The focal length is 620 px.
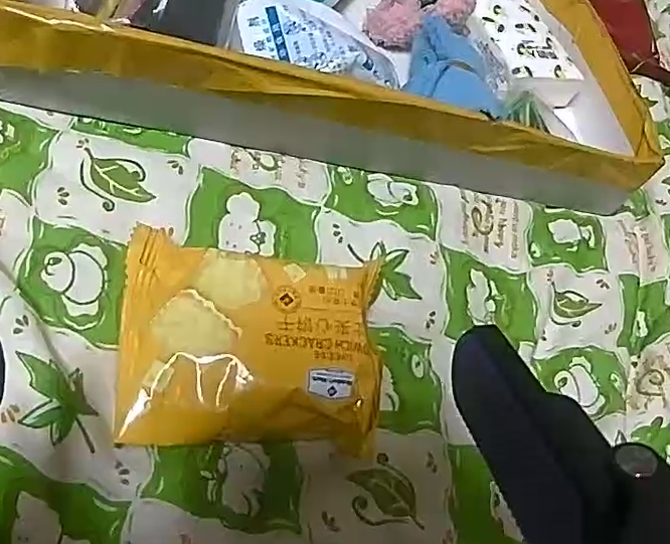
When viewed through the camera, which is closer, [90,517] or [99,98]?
[90,517]

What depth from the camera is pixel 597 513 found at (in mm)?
73

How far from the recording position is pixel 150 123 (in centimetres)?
20.8

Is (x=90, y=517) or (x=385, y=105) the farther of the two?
(x=385, y=105)

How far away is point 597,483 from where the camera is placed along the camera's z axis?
77 mm

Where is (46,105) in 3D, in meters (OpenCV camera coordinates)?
(-0.101, -0.057, 0.195)

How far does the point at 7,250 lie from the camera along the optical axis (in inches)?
6.55

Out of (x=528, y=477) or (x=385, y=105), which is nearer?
(x=528, y=477)

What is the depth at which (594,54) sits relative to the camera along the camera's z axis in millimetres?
306

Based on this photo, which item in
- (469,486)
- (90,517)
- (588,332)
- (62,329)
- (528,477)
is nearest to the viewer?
(528,477)

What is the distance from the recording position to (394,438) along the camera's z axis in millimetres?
186

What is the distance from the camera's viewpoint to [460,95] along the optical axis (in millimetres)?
236

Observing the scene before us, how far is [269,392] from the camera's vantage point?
0.156 meters

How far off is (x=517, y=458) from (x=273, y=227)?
5.25 inches

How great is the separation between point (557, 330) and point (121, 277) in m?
0.165

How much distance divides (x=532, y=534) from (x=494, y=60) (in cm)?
24.5

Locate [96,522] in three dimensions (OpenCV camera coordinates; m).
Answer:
(-0.057, 0.066, 0.140)

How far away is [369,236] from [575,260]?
0.102m

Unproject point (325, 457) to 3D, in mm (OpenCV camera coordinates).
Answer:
(-1, 54, 174)

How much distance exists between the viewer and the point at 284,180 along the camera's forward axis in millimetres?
220

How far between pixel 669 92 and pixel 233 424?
35.8cm

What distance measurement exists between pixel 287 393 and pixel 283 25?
0.141 metres

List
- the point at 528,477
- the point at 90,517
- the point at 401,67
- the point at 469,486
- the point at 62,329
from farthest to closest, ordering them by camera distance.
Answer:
the point at 401,67, the point at 469,486, the point at 62,329, the point at 90,517, the point at 528,477
